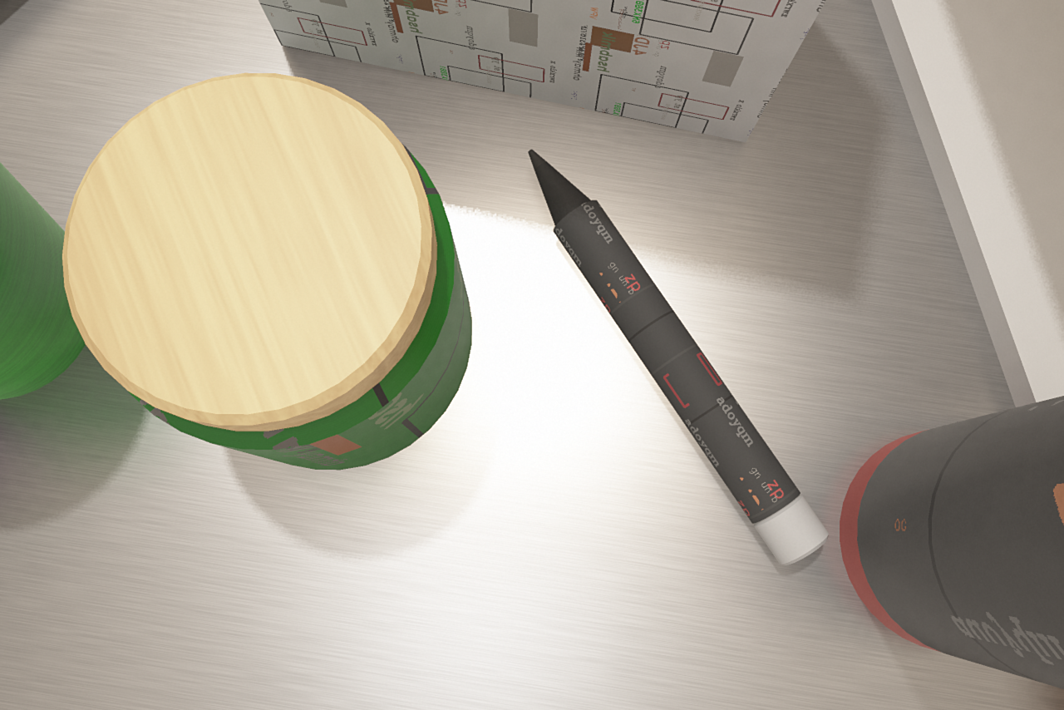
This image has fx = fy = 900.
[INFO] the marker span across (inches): 0.6
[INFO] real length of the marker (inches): 5.8
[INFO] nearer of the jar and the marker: jar
